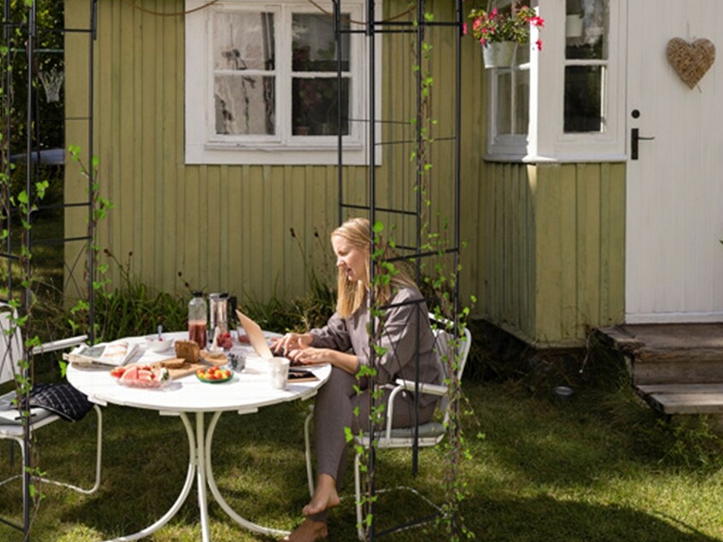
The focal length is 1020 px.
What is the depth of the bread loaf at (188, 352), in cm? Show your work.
Opposite edges: (174, 351), (200, 351)
Physical size: about 12.5 cm
Size in pixels = 200 - 174 = 26 px
Depth = focal length * physical size / size in pixels = 1020 * 12.5 / 26 = 490.4 cm
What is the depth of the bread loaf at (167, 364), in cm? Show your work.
Opposite edges: (153, 365), (184, 365)
Physical size: about 15.3 cm
Size in pixels = 184 - 153 = 31 px
Depth = focal length * physical size / size in pixels = 1020 * 15.3 / 31 = 503.4 cm
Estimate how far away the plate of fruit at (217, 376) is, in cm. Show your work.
Opposite edges: (195, 375), (233, 375)
Physical size: about 17.3 cm
Size in pixels = 233 - 195 = 38 px
Depth = focal length * physical size / size in pixels = 1020 * 17.3 / 38 = 464.4 cm
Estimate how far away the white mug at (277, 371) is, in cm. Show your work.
Opposite edges: (278, 356), (278, 389)
Physical size: about 14.3 cm
Size in pixels = 389 - 356 = 33 px
Depth = focal length * physical size / size in pixels = 1020 * 14.3 / 33 = 442.0 cm
